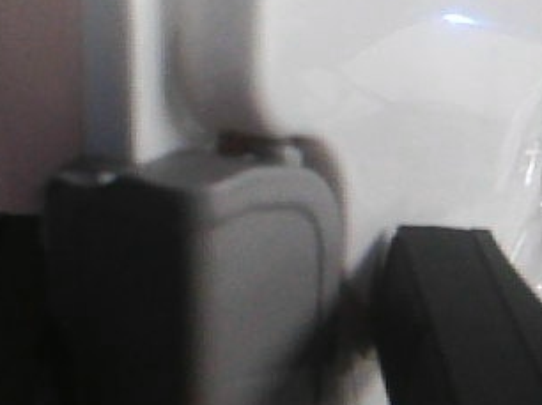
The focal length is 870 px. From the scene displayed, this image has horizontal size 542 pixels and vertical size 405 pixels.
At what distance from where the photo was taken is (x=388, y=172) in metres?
0.117

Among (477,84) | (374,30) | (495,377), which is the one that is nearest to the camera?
(495,377)

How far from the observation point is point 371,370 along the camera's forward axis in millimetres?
122

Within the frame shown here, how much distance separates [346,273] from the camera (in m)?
0.113

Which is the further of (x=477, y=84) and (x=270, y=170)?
(x=477, y=84)

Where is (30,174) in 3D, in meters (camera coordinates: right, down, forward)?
(-0.029, -0.003, 0.105)

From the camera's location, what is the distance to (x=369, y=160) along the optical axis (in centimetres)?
11.3

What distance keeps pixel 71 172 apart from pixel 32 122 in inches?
0.55

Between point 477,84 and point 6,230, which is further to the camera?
point 477,84

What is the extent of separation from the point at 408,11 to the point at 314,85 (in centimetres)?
2.0

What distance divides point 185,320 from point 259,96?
2.7 centimetres

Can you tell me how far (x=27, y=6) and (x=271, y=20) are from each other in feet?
0.090

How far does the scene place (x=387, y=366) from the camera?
11.0cm

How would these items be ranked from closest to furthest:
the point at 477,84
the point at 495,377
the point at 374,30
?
the point at 495,377 < the point at 374,30 < the point at 477,84

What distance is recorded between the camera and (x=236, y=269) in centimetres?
9.1

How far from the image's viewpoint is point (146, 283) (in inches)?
3.46

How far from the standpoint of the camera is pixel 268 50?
0.097 metres

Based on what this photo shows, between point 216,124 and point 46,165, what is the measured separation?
2.1 centimetres

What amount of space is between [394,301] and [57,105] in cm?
4.6

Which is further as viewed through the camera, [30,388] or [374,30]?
[374,30]

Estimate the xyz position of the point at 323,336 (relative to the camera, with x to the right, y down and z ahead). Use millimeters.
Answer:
(6, 16, 110)

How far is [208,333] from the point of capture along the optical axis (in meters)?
0.090

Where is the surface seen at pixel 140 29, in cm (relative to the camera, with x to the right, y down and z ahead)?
(-1.4, -1.9, 9.3)
